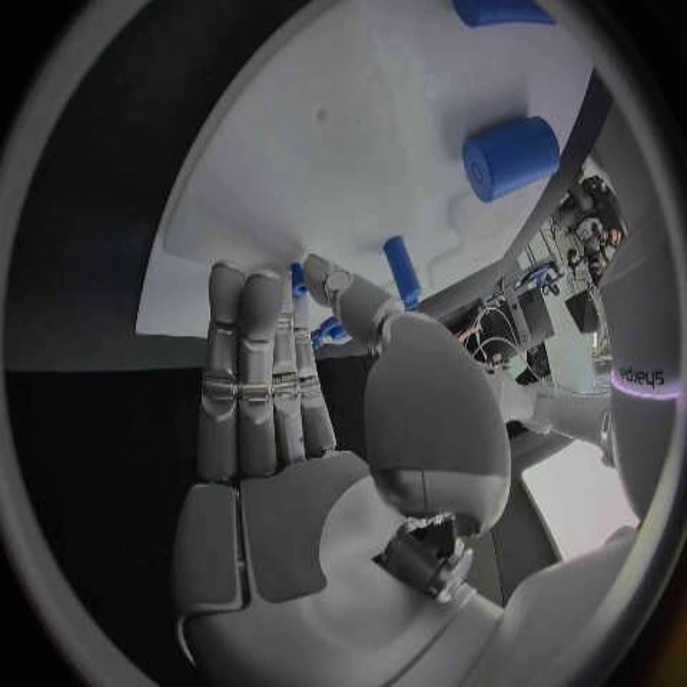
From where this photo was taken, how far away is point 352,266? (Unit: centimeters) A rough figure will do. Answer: 17cm
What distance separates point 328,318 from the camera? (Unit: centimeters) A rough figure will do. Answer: 27cm
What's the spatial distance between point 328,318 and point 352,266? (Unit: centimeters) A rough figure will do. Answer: 11cm
